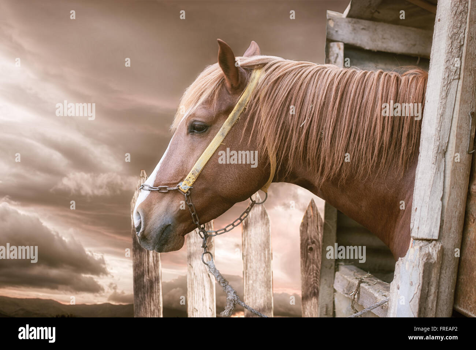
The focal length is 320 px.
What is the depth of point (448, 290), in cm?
58.2
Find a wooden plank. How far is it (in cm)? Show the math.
Location: (144, 270)
Opposite edges: (140, 171), (150, 316)
Span in pixels = sqrt((150 - 140)^2 + (316 - 171)^2) = 145 px
Physical span: about 53.8 cm
Distance from the camera = focal length * physical span / span in pixels = 320 * 53.8 / 145 = 118.7 cm
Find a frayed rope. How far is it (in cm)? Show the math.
Location: (229, 294)
Opposite edges: (206, 263), (259, 316)
Span in pixels = sqrt((259 - 206)^2 + (316 - 263)^2) = 75 px
Physical span: about 19.2 cm
Distance from the camera = focal length * physical span / span in pixels = 320 * 19.2 / 75 = 81.9 cm
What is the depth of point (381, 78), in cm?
72.8
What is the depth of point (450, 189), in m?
0.578
